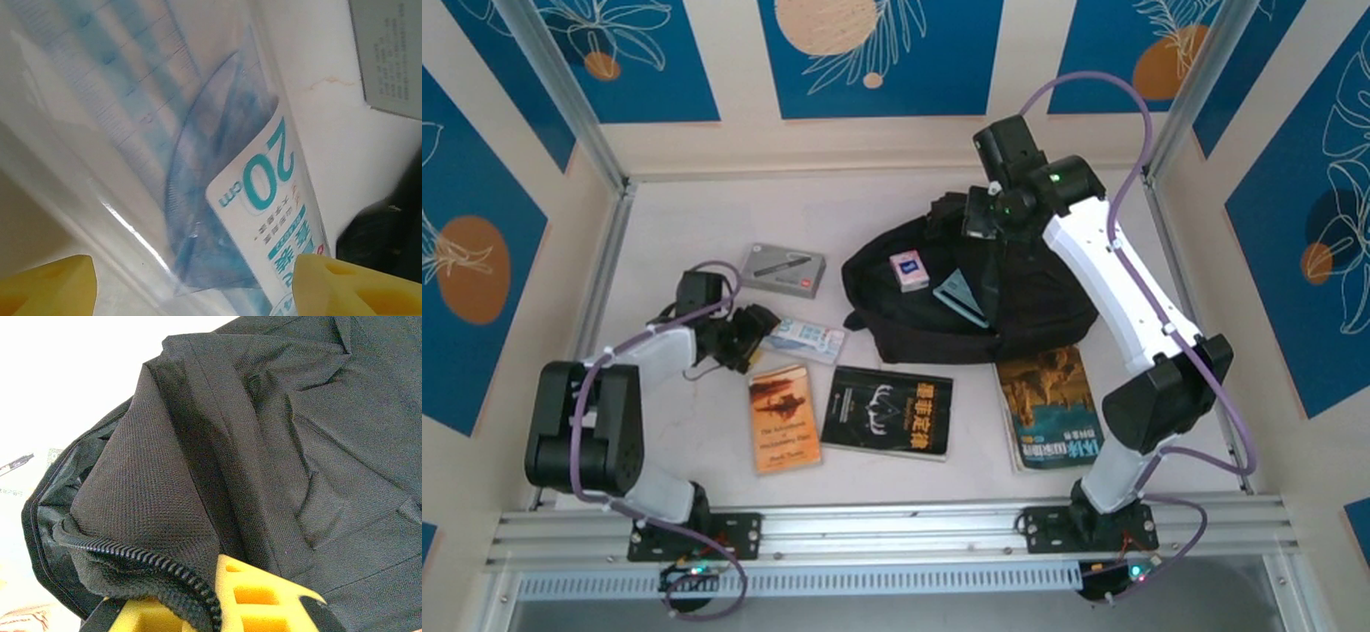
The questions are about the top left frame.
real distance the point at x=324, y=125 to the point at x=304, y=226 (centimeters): 4.7
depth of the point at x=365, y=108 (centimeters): 16.8
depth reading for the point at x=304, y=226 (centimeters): 15.7
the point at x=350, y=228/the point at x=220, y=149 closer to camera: point at x=220, y=149
